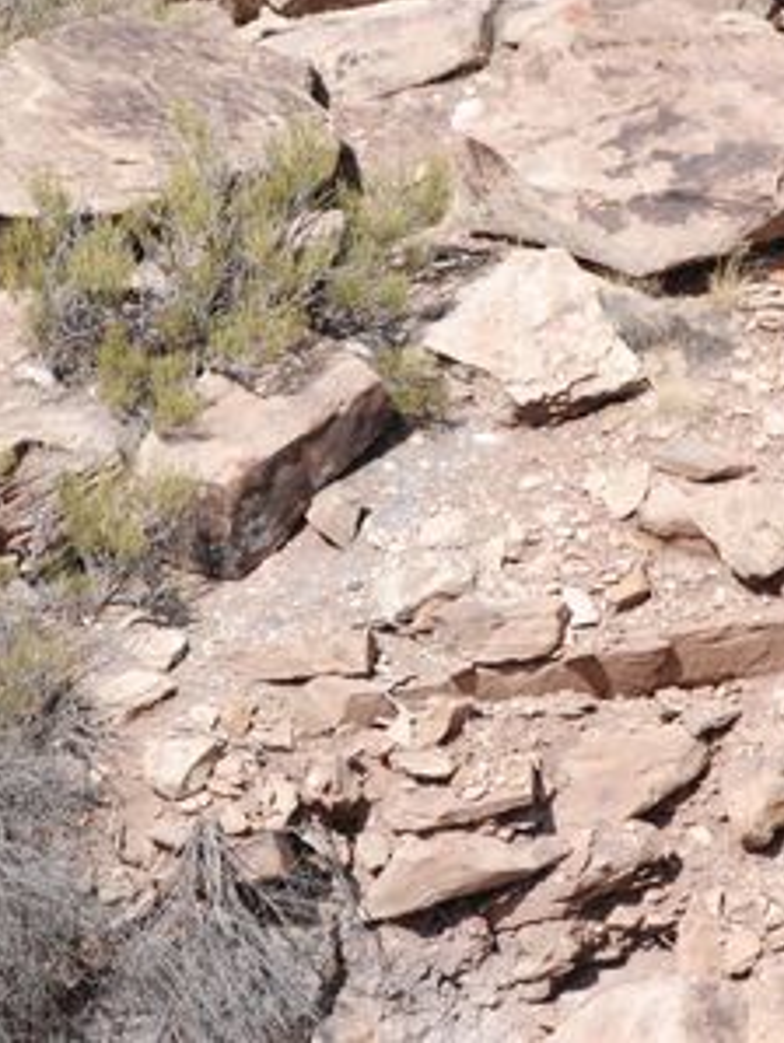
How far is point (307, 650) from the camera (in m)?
4.855
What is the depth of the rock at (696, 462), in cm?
521.1
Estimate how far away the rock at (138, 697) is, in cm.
480.1
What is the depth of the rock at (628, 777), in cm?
477.7
